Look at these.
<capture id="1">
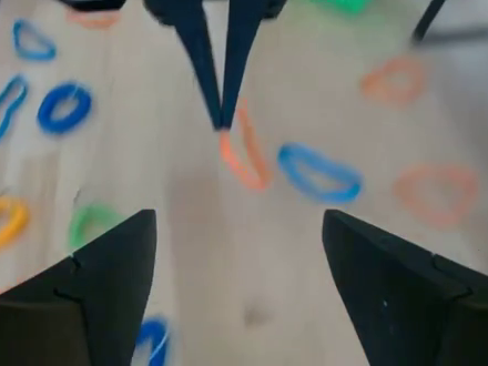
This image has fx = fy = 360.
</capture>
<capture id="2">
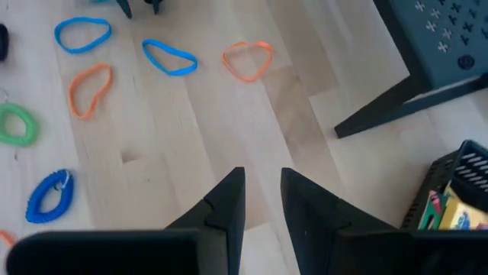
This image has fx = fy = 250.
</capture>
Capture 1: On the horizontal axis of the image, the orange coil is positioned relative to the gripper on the right.
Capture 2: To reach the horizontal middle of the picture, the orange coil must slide right.
